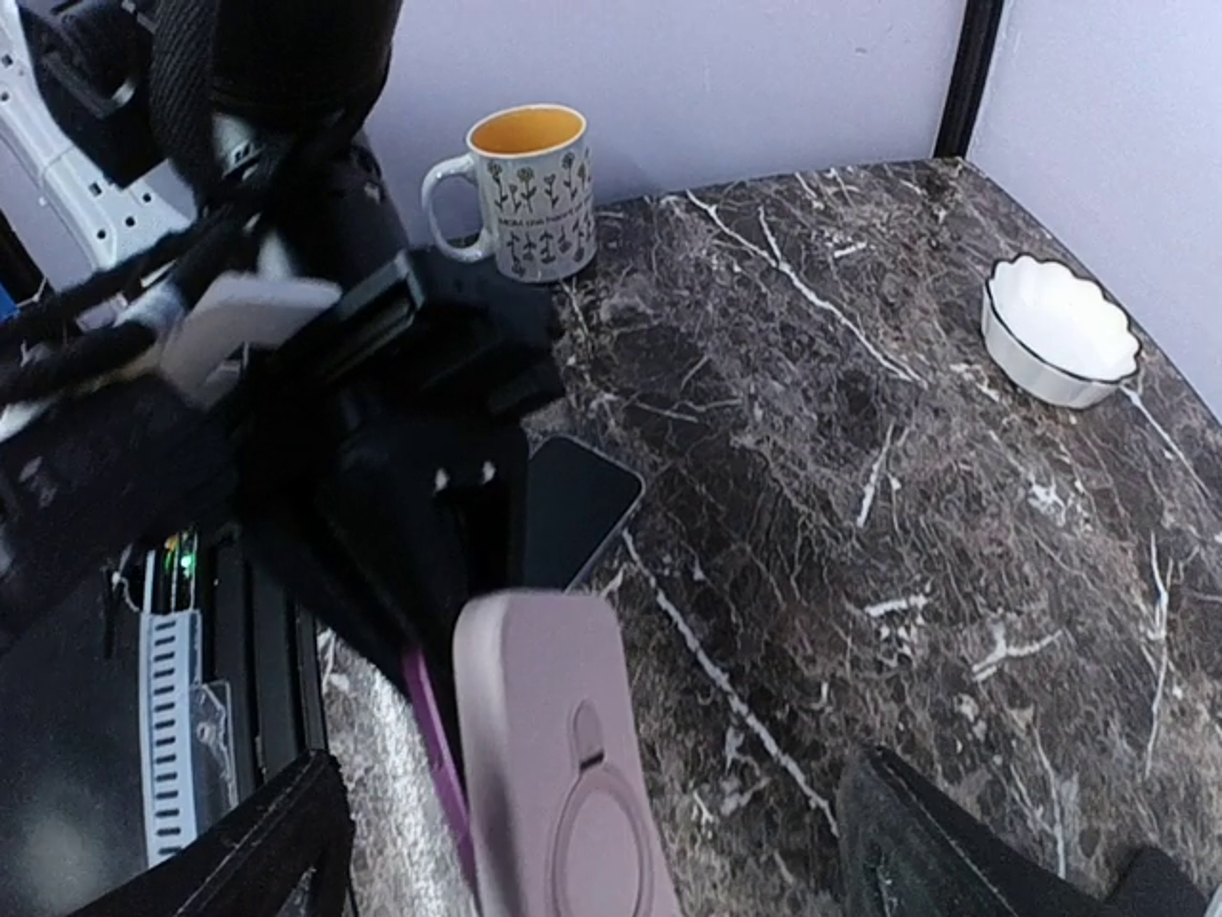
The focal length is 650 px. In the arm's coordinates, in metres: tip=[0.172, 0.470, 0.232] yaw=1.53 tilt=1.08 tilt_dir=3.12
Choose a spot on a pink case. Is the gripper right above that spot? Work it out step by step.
Pink case: pixel (562, 822)
Spot straight below the gripper: (606, 824)
Gap right in the image ~ -0.009 m
Gap up in the image ~ 0.000 m
Image right, in the arm's axes = (cos(yaw), sin(yaw)) = (cos(1.53), sin(1.53)) = (0.041, 0.999)
Image up, in the arm's axes = (-sin(yaw), cos(yaw)) = (-0.999, 0.041)
Move = gap right * image right + gap up * image up = -0.009 * (0.041, 0.999) + 0.000 * (-0.999, 0.041) = (0.000, -0.009) m
Target = tip + move = (0.172, 0.470) + (0.000, -0.009) = (0.172, 0.461) m
Distance to move = sqrt(0.000**2 + (-0.009)**2) = 0.009 m
Lined up (within 0.02 m)? 0.009 < 0.02, so yes
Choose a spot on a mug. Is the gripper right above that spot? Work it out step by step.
Mug: pixel (510, 167)
Spot straight below the gripper: (606, 824)
Gap right in the image ~ -0.059 m
Gap up in the image ~ 0.390 m
Image right, in the arm's axes = (cos(yaw), sin(yaw)) = (cos(1.53), sin(1.53)) = (0.041, 0.999)
Image up, in the arm's axes = (-sin(yaw), cos(yaw)) = (-0.999, 0.041)
Move = gap right * image right + gap up * image up = -0.059 * (0.041, 0.999) + 0.390 * (-0.999, 0.041) = (-0.392, -0.043) m
Target = tip + move = (0.172, 0.470) + (-0.392, -0.043) = (-0.220, 0.427) m
Distance to move = sqrt((-0.392)**2 + (-0.043)**2) = 0.394 m
Lined up (within 0.02 m)? 0.394 >= 0.02, so no
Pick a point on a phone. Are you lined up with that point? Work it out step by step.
Phone: pixel (583, 495)
Spot straight below the gripper: (606, 824)
Gap right in the image ~ -0.015 m
Gap up in the image ~ 0.194 m
Image right, in the arm's axes = (cos(yaw), sin(yaw)) = (cos(1.53), sin(1.53)) = (0.041, 0.999)
Image up, in the arm's axes = (-sin(yaw), cos(yaw)) = (-0.999, 0.041)
Move = gap right * image right + gap up * image up = -0.015 * (0.041, 0.999) + 0.194 * (-0.999, 0.041) = (-0.194, -0.007) m
Target = tip + move = (0.172, 0.470) + (-0.194, -0.007) = (-0.022, 0.463) m
Distance to move = sqrt((-0.194)**2 + (-0.007)**2) = 0.194 m
Lined up (within 0.02 m)? 0.194 >= 0.02, so no
